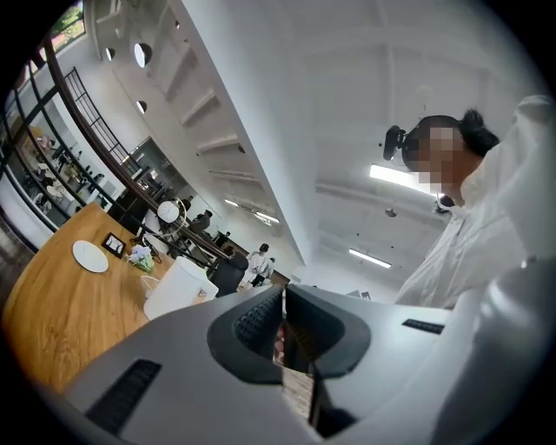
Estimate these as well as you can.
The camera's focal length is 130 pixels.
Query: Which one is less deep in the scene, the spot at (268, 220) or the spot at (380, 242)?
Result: spot at (380, 242)
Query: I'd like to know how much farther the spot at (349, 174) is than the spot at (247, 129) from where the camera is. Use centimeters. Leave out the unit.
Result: 121
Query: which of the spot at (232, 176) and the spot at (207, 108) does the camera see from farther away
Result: spot at (232, 176)
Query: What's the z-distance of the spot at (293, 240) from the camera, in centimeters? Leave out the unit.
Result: 326
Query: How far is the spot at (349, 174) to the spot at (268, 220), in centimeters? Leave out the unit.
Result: 379
